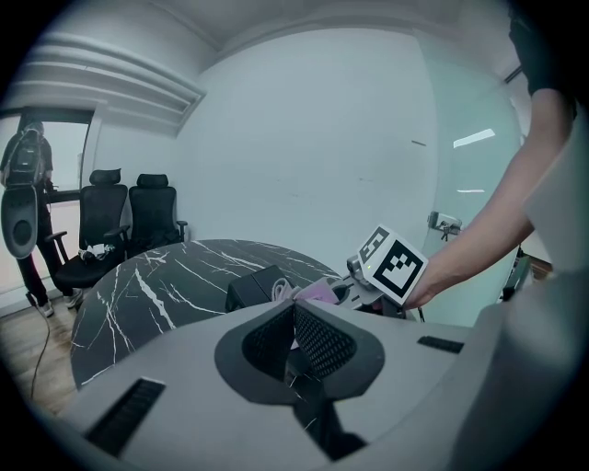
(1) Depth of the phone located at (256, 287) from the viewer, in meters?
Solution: Approximately 0.245 m
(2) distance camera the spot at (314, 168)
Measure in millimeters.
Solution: Approximately 733 mm
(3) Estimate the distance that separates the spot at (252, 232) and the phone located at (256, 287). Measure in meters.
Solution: Approximately 0.750 m
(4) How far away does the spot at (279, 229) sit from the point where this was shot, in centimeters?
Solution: Approximately 87.3 cm
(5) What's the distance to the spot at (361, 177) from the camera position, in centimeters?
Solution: Approximately 65.2 cm
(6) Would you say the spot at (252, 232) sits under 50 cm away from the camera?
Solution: No
